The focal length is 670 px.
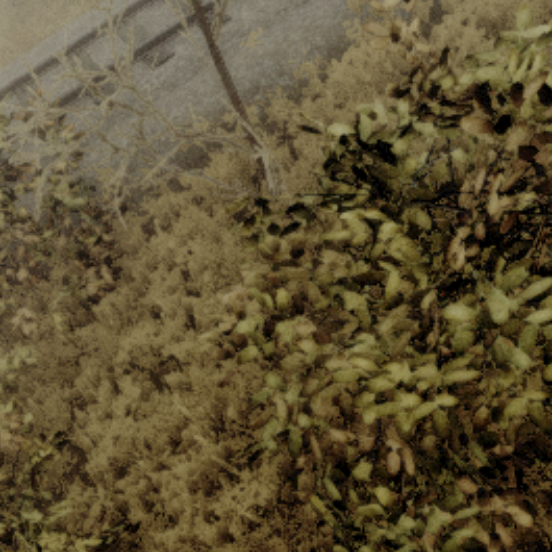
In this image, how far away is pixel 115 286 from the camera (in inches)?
296

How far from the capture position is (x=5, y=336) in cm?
748

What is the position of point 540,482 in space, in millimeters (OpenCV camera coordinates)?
(1721, 1401, 5108)

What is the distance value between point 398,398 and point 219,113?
640 centimetres

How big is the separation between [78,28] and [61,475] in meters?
9.06

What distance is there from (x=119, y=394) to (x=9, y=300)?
2248 millimetres

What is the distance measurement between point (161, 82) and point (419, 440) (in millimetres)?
7563

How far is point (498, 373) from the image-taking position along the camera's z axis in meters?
3.57

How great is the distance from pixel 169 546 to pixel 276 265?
2.65 metres

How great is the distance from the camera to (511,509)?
4.26 meters

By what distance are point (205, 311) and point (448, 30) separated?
491cm

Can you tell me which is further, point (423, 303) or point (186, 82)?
point (186, 82)

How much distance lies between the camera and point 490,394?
3.62 m

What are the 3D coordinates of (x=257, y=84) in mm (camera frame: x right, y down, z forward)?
(-346, -2702, 9429)

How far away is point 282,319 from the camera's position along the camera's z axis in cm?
403

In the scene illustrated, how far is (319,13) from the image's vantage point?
9.91 meters

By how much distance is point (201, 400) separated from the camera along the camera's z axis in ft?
21.3

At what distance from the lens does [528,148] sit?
3288 millimetres

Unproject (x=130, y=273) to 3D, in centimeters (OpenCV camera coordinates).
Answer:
(-191, -4, 829)
